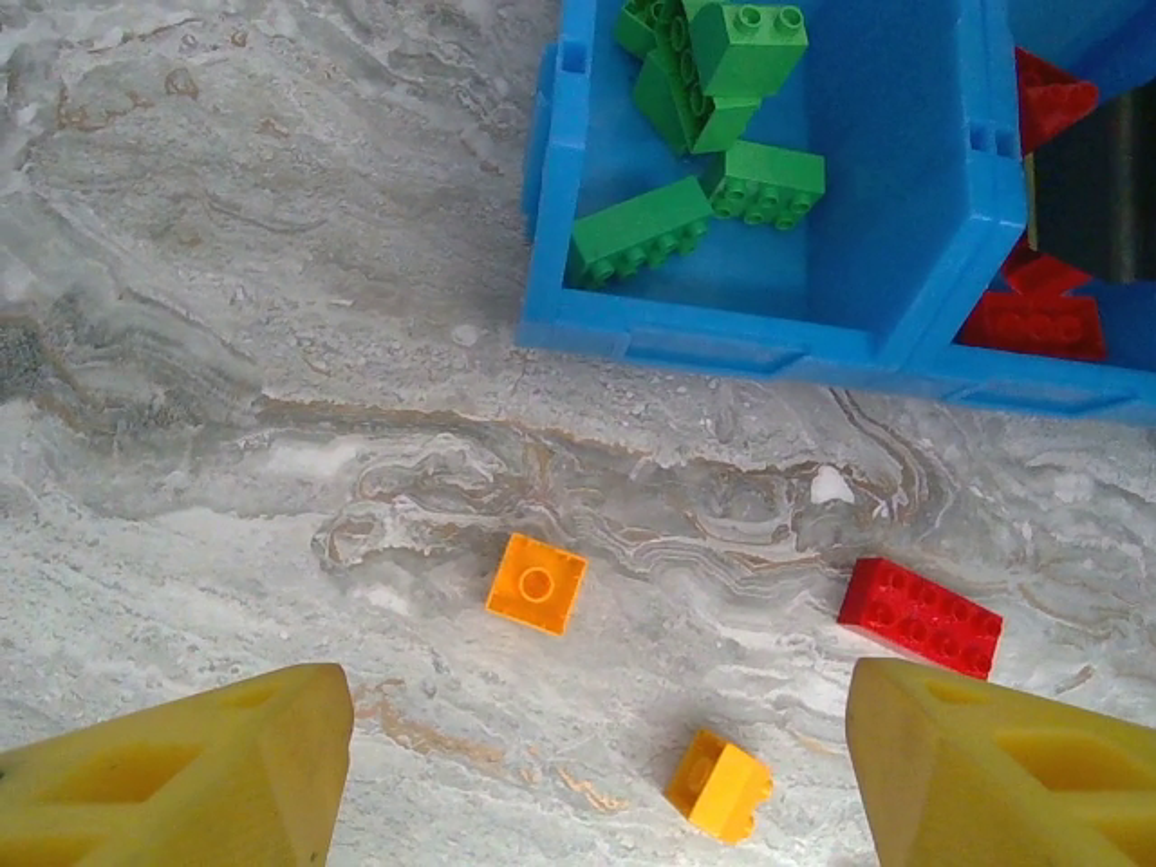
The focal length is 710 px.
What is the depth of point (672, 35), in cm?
30.7
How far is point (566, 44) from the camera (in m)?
0.22
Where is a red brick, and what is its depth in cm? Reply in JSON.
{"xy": [918, 616], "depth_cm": 30.1}
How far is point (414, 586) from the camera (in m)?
0.28
